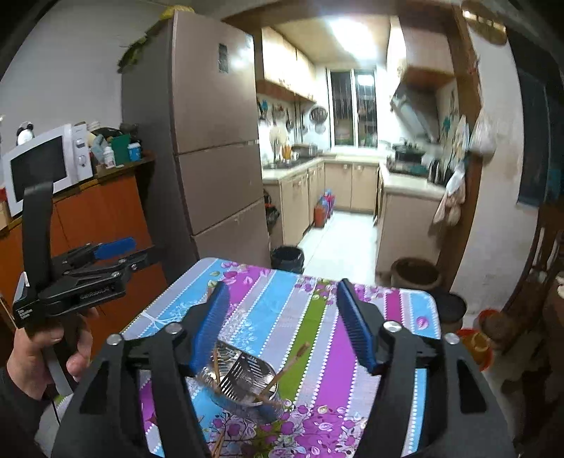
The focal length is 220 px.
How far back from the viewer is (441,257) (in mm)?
1302

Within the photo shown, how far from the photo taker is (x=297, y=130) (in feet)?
10.227

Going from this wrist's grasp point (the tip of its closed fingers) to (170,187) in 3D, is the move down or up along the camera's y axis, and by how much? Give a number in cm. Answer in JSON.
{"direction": "up", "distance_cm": 23.0}

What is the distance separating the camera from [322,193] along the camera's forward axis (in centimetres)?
285.9

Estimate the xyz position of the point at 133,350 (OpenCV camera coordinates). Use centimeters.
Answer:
(-5.9, 4.6, 6.0)

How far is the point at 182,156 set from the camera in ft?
2.421

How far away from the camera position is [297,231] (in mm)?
2179

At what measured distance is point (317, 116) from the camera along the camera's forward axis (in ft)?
9.690

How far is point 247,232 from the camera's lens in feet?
3.959

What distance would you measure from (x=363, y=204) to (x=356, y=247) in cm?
96.6

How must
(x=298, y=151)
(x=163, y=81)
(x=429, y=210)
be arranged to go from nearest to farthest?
1. (x=163, y=81)
2. (x=429, y=210)
3. (x=298, y=151)

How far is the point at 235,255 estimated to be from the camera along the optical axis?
1.147 m

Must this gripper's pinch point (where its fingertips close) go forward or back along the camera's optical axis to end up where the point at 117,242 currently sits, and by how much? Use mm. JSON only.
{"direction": "forward", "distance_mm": 79}

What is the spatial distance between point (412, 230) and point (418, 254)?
0.210m

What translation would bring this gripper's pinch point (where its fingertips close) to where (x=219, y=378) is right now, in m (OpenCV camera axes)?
(-0.084, 0.153, 0.098)

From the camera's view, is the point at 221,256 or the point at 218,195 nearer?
the point at 218,195

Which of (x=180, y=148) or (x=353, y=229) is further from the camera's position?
(x=353, y=229)

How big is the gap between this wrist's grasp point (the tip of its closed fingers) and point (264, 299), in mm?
448

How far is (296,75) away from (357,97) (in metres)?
1.219

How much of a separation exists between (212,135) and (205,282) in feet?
2.052

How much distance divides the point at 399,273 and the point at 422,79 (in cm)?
152.0

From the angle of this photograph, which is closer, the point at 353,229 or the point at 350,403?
the point at 350,403

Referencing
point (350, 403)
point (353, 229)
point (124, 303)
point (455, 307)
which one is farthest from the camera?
point (353, 229)

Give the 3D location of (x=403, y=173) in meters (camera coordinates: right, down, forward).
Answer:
(1.097, -0.542, 1.709)

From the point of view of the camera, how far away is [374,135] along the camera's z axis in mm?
2918

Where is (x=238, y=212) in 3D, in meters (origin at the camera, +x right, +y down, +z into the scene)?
(-0.231, -0.109, 1.114)

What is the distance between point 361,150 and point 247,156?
2.549 meters
